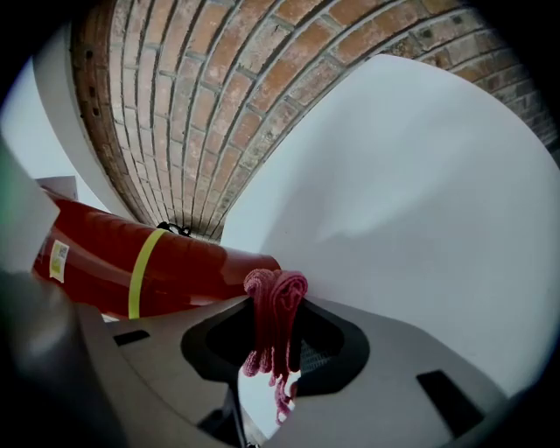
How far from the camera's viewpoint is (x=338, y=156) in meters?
0.14

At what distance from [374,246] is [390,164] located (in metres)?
0.07

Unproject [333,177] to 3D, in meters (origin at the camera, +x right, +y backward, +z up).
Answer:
(0.064, -0.136, 0.061)

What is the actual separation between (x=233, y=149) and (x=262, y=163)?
0.10 metres

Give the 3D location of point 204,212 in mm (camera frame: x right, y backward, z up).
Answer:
(-415, -707, 113)

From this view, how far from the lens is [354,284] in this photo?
8.8cm

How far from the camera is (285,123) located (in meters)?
0.27

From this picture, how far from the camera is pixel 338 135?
14.4 cm

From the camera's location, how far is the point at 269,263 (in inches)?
6.75

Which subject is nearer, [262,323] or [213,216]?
[262,323]

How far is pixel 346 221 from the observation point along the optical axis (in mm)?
110

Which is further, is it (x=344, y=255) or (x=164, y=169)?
(x=164, y=169)

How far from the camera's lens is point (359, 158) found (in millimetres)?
112

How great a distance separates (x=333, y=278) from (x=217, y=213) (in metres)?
0.73

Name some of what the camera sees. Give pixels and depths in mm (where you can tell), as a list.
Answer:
- bunched cloth [275,322]: 82 mm
- red cylinder [166,262]

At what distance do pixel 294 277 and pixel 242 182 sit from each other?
1.521 feet

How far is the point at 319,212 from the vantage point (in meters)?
0.14
